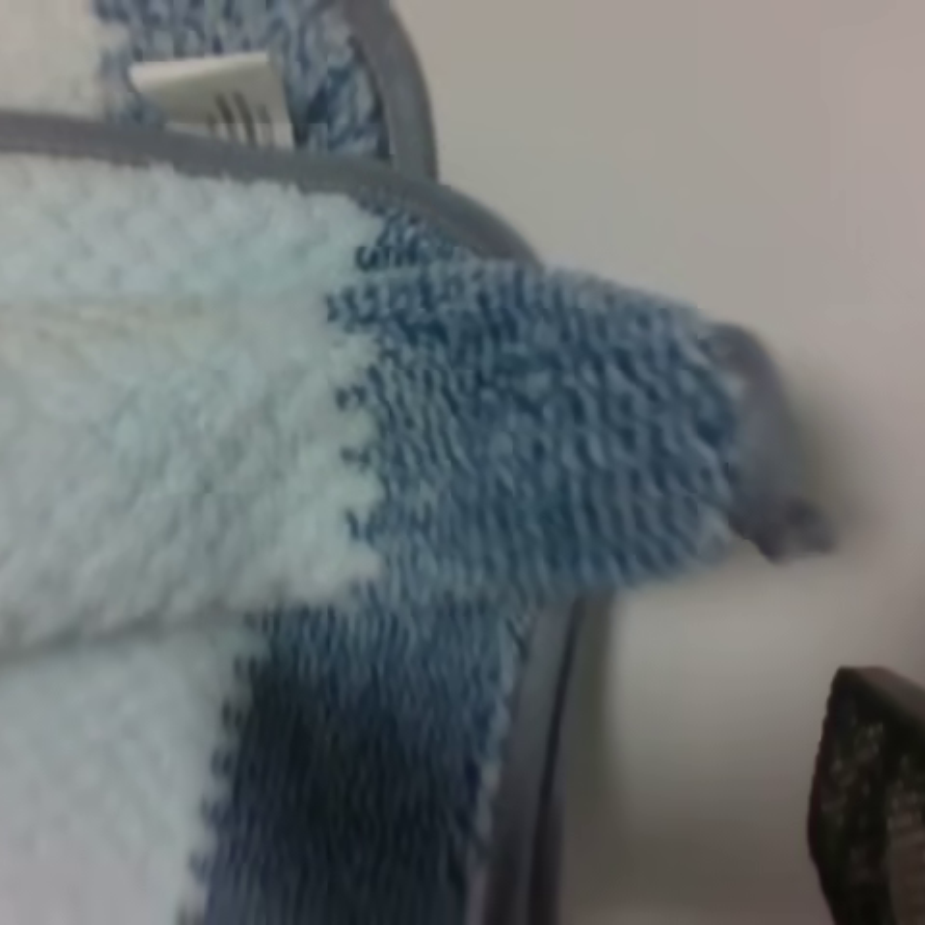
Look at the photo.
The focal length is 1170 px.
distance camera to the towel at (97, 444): 14 cm
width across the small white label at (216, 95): 1 cm
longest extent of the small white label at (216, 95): 2 cm
